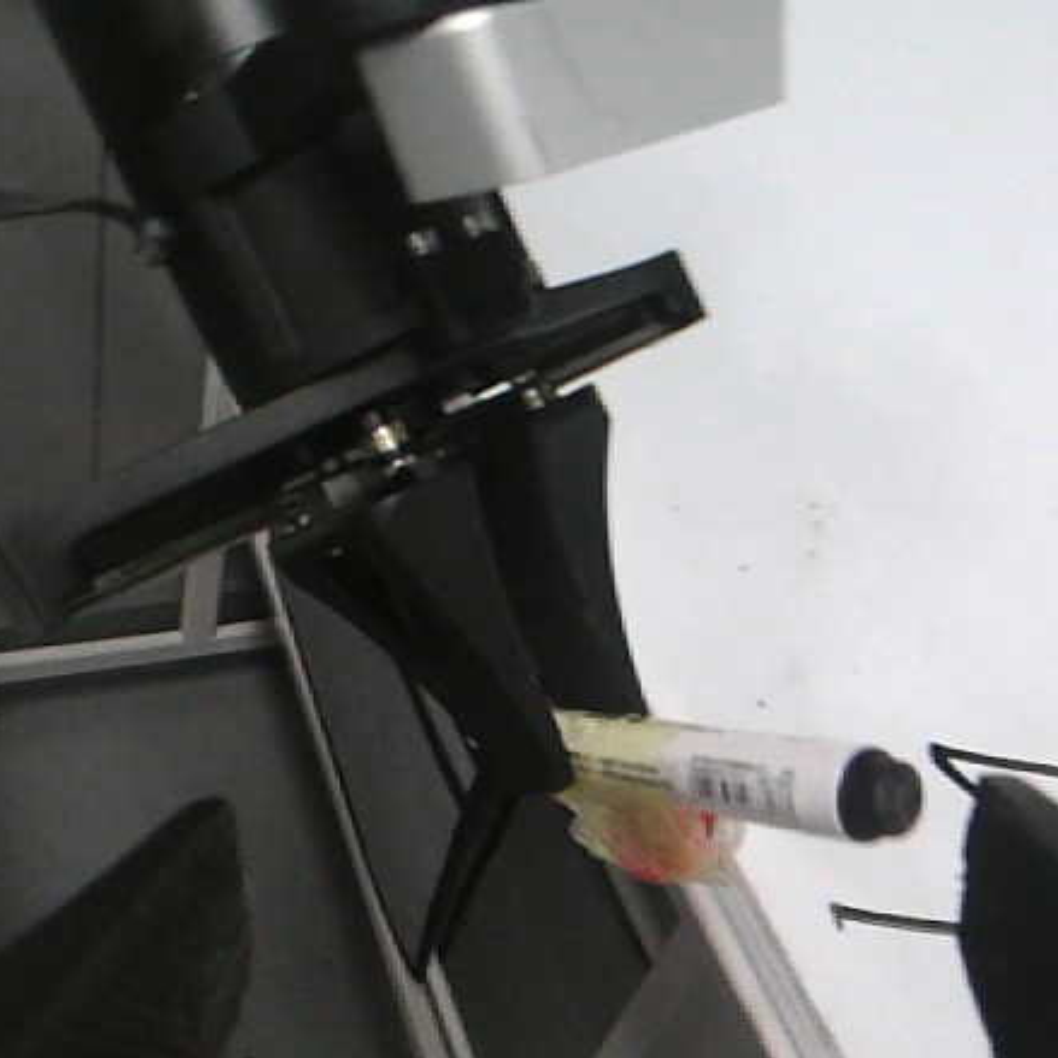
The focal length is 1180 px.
If this photo were flipped top-to-bottom, on which side would the black cap near (878, 789) appear, right or left?
Answer:
right
Compared with the left side of the image, does the right side show less or more of the black cap near (878, 789)?
Answer:
more
